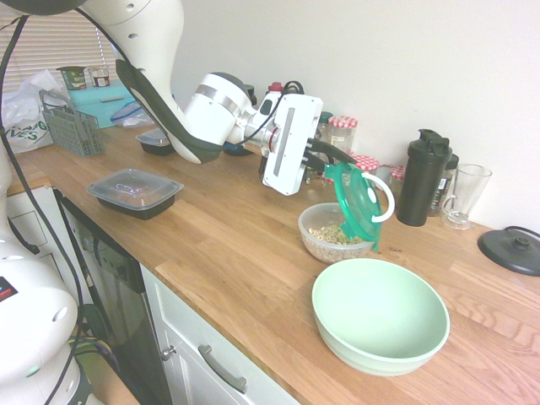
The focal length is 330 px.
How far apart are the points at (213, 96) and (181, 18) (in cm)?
16.5
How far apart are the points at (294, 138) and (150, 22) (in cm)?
31.9
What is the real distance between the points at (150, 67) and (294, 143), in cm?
29.4
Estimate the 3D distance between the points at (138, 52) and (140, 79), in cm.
3.6
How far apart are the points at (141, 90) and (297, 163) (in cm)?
30.9
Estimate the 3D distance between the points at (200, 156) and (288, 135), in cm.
17.6
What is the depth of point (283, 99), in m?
0.625
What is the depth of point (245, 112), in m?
0.665
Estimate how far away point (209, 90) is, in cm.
60.2
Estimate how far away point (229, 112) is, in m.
0.616
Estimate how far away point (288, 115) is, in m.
0.637
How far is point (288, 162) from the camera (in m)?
0.659
